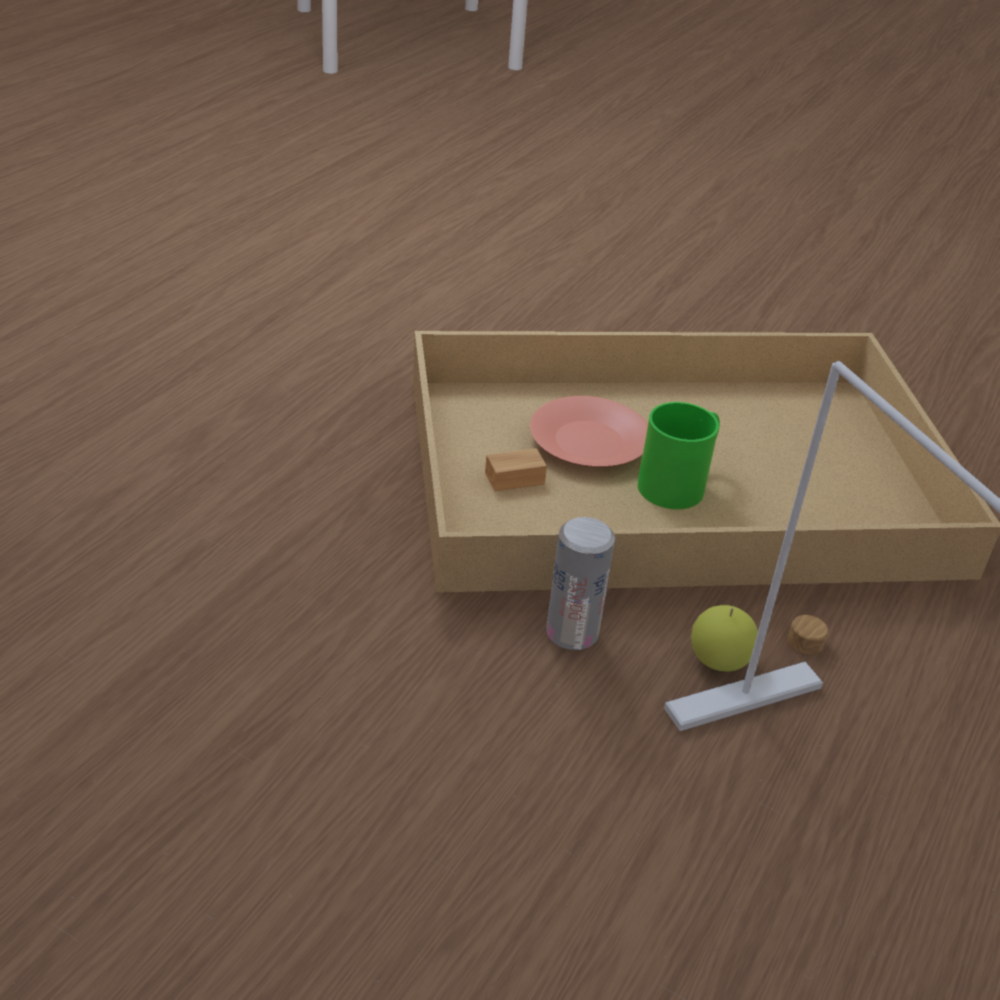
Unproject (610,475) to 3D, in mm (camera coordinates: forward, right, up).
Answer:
(1470, 130, 29)

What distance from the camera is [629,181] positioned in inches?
84.67

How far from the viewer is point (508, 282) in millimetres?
1833

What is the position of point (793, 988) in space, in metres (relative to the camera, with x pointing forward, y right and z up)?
(0.967, 0.227, -0.378)

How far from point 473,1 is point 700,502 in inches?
71.15

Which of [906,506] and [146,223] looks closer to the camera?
[906,506]

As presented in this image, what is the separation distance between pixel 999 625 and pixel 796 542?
0.765 feet

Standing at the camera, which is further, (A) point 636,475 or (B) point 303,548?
(A) point 636,475

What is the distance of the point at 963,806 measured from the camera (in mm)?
1121

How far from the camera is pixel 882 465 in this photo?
1527mm

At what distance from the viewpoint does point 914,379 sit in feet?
5.575

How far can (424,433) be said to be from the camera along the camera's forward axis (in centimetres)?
142.3

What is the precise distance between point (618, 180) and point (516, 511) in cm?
95.4

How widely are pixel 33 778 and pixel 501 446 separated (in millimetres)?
662

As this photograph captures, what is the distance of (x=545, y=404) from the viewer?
1.544 metres

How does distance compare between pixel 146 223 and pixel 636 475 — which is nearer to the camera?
pixel 636 475

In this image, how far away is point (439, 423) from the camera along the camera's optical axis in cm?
152.9
